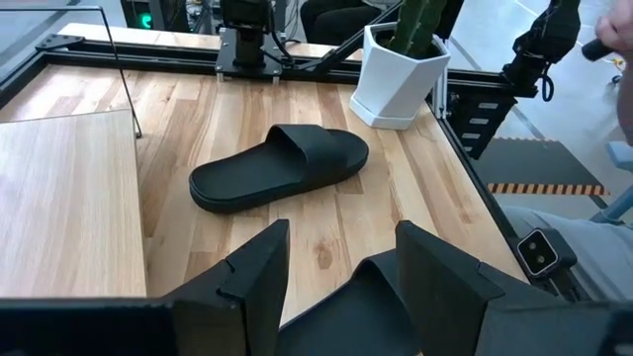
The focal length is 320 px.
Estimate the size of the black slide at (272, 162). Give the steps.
Actual size ≈ 25.4 cm
Edges: (190, 187), (359, 138)
Size in pixels = √((359 − 190)² + (187 − 138)²) = 176 px
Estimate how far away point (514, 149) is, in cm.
212.6
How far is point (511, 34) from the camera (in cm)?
352.2
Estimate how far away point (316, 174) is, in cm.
42.4
